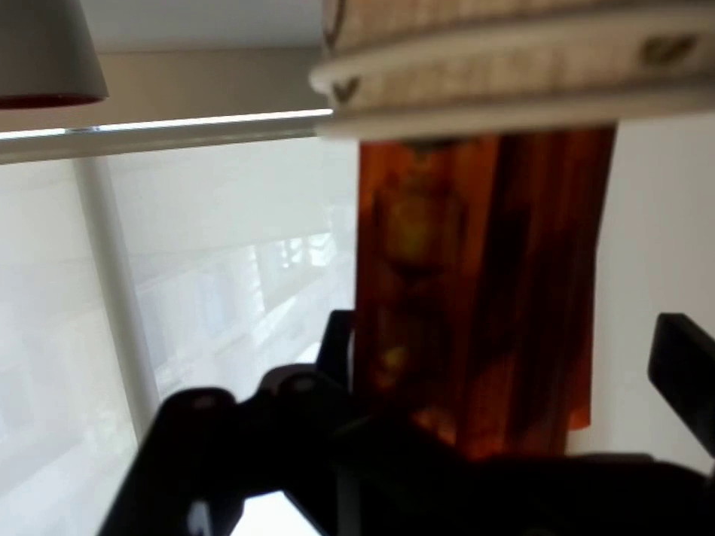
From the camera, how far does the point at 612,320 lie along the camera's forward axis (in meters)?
1.13

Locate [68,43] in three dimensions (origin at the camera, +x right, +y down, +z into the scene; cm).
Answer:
(-17.9, -14.0, 36.1)

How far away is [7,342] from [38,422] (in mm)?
155

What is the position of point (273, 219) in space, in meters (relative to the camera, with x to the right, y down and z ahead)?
(-0.160, -0.093, 1.073)

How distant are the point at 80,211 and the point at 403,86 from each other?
3.224ft

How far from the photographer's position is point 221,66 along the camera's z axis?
0.90 m

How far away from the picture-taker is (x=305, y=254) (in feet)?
3.65

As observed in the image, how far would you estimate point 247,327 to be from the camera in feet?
3.65

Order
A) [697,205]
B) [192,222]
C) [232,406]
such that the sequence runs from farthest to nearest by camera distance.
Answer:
[192,222] > [697,205] > [232,406]

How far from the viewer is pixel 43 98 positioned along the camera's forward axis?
38.2 cm

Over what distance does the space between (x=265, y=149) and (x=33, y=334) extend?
502 mm

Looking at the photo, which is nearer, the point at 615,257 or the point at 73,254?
the point at 73,254

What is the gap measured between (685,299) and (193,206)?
2.928 feet

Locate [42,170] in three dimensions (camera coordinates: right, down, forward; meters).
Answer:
(-0.497, -0.155, 0.919)

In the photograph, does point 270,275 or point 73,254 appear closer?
point 73,254

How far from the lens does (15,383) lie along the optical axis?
97.9 centimetres

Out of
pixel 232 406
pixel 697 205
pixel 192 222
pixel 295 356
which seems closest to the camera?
pixel 232 406

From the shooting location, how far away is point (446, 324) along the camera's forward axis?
11.0cm

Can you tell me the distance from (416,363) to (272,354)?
3.490ft

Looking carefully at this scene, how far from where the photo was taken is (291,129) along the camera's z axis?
3.368 feet

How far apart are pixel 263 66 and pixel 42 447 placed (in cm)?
76.8

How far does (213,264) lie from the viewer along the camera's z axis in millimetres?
1053

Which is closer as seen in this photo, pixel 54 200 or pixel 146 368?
pixel 54 200
